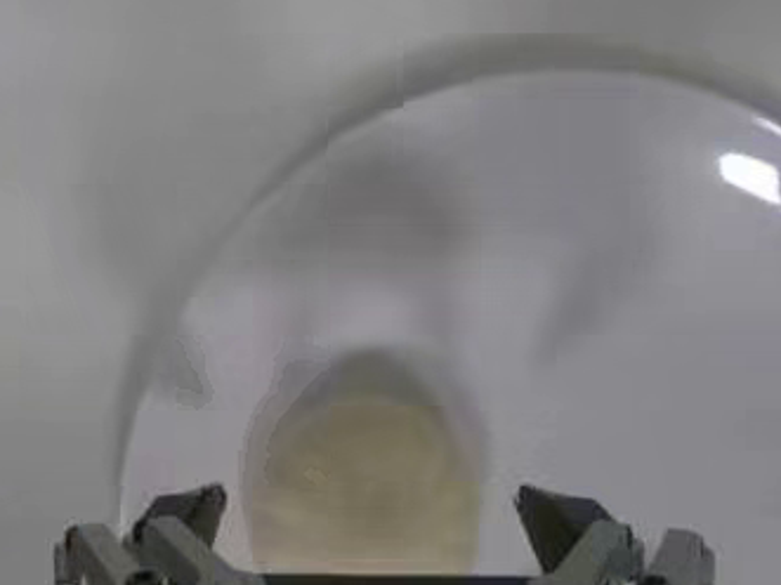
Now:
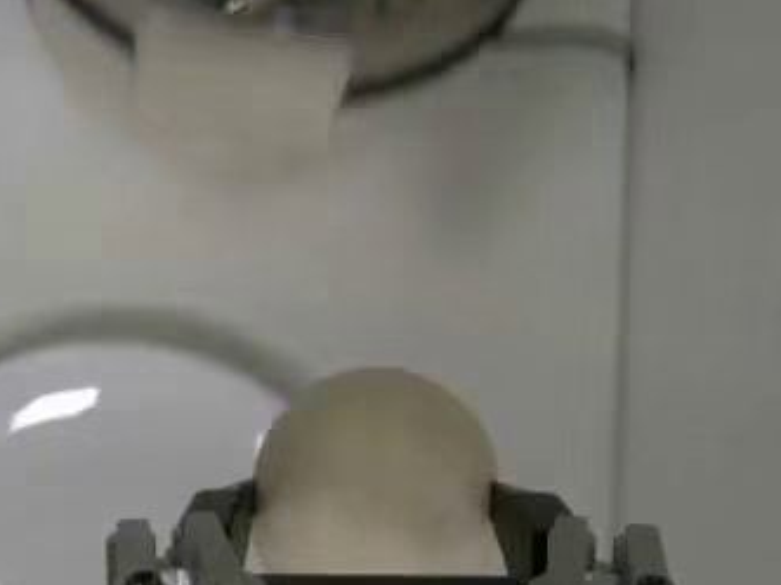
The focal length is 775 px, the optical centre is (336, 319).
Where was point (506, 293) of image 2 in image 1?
out of view
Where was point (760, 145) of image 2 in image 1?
out of view
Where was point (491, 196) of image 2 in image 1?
out of view
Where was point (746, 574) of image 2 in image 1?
out of view
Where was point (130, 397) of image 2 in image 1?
[548, 202]
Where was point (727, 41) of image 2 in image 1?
out of view
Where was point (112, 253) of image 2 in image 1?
out of view
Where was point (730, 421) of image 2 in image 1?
out of view
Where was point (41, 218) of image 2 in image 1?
out of view
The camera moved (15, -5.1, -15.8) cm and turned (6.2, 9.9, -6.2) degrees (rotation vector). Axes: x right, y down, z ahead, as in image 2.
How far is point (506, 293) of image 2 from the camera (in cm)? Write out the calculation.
Match in image 1: out of view, so can't triangulate
Depth by eye: about 52.1 cm
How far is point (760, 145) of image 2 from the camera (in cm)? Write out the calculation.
Match in image 1: out of view, so can't triangulate
Depth by eye: about 44.6 cm
